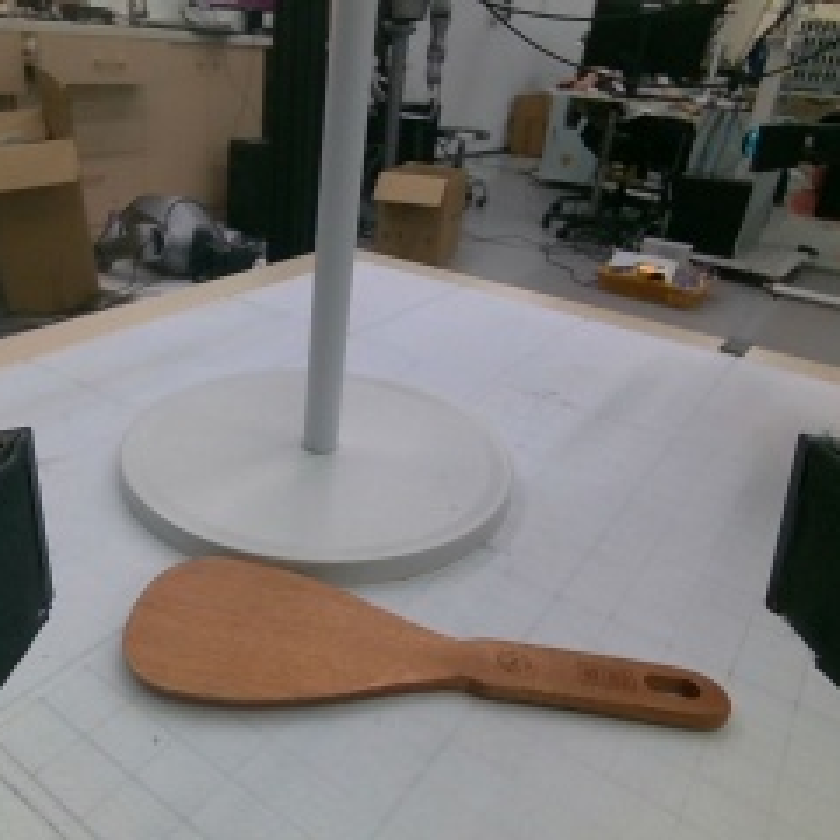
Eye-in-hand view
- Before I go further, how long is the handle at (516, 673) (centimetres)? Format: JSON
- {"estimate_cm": 9.5}
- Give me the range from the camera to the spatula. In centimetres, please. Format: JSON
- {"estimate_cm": 28.4}
